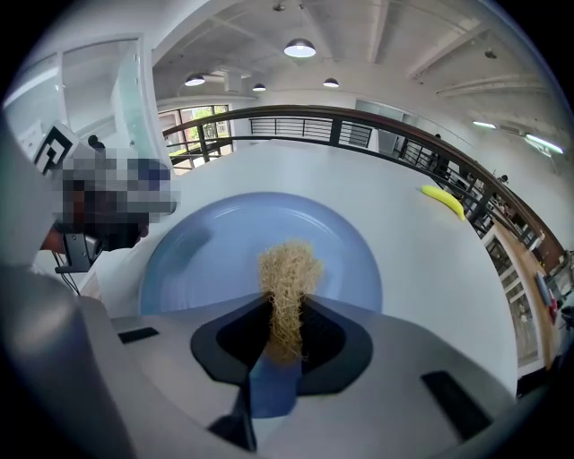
- how far between the surface at x=328, y=306 and the surface at x=224, y=266
- 130 mm.
- how far between the surface at x=319, y=246 and the surface at x=234, y=157
- 520 mm.
- how far between the surface at x=370, y=223 and the surface at x=394, y=173
- 423 mm.
- depth from camera for the surface at x=388, y=223
- 222 mm.
- How much distance separates the camera from the surface at x=234, y=157?
- 500 mm.
- Estimate the camera's range to the surface at x=394, y=173.
- 450 mm.
- What's the camera depth reading for the surface at x=328, y=306?
- 76 mm.
- Is the surface at x=319, y=246 nearer to the point the photo was taken from than the surface at x=370, y=223? Yes or no?
- Yes.
